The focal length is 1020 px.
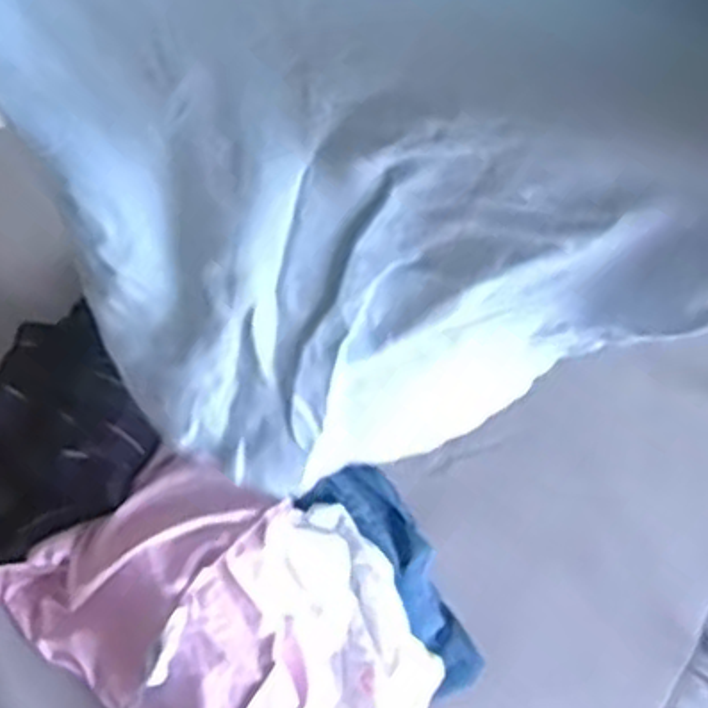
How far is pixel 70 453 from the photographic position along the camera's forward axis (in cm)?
84.6

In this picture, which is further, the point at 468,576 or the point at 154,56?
the point at 468,576

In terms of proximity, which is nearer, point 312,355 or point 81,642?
point 312,355

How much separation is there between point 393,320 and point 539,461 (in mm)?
512

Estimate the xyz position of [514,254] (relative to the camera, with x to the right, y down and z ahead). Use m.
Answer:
(0.074, -0.048, 0.488)

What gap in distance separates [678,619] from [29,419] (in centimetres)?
60.4

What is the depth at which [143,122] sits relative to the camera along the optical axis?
48.0cm

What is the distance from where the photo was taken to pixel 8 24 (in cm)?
41.8

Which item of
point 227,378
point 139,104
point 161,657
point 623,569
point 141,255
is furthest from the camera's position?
point 623,569

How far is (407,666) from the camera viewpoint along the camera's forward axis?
887 mm

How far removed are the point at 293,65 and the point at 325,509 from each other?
1.743 feet

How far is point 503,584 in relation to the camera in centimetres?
100.7

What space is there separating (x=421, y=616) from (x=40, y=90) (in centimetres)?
59.5

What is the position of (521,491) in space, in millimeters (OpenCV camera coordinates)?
(157, 128, 1028)

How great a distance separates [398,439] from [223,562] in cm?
20.9

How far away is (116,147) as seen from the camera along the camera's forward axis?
0.498 m

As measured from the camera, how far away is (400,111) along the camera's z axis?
16.72 inches

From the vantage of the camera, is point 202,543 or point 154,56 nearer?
point 154,56

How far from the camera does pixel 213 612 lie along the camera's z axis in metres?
0.834

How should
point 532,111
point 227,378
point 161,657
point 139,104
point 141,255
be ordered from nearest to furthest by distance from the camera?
point 532,111
point 139,104
point 141,255
point 227,378
point 161,657

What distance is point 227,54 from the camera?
1.393ft

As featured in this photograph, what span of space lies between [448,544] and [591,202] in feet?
2.045

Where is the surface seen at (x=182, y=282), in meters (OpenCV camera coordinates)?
(-0.098, -0.041, 0.580)
